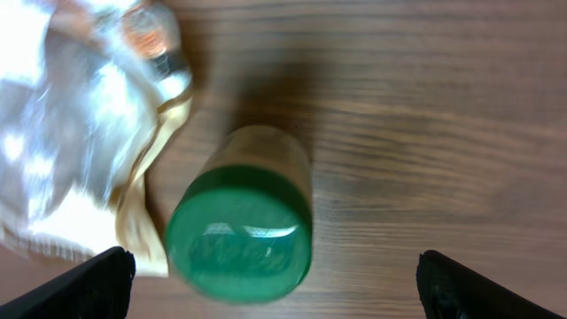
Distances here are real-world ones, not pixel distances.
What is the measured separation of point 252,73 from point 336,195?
0.334ft

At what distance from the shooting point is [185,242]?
0.358 ft

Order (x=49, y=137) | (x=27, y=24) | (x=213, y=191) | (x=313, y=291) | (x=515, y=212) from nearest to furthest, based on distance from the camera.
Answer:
1. (x=213, y=191)
2. (x=27, y=24)
3. (x=49, y=137)
4. (x=515, y=212)
5. (x=313, y=291)

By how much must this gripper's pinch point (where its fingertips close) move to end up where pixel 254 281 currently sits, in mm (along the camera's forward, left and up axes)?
(16, 10, -13)

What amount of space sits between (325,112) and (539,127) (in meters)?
0.133

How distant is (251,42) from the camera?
6.62 inches

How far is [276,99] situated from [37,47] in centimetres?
12.7

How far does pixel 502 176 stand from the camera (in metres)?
0.192

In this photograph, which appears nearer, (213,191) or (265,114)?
(213,191)

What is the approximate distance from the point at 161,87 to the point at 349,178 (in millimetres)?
132

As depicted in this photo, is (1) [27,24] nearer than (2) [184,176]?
Yes

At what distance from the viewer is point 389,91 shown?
0.572 feet

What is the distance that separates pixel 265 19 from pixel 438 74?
0.347 ft

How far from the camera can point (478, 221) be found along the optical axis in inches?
8.15

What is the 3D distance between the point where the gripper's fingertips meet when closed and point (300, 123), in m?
0.109

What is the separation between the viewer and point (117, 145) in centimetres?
15.9

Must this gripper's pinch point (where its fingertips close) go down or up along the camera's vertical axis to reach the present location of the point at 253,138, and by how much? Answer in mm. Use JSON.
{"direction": "up", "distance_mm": 46}

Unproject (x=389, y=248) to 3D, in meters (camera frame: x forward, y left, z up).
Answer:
(0.223, -0.084, -0.071)

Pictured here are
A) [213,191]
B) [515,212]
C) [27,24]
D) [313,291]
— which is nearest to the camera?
[213,191]

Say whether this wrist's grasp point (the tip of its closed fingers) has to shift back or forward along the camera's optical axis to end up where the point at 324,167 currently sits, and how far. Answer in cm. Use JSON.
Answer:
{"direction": "forward", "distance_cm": 10.4}

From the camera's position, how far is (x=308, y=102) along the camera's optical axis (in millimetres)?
180

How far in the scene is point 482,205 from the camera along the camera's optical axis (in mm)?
202

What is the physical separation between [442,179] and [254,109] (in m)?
0.136

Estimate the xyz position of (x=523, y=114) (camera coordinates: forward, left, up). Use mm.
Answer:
(174, -148, 26)

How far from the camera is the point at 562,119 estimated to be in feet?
0.569

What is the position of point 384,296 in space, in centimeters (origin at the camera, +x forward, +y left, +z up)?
(24.5, -8.9, -11.9)

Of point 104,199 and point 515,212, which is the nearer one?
point 104,199
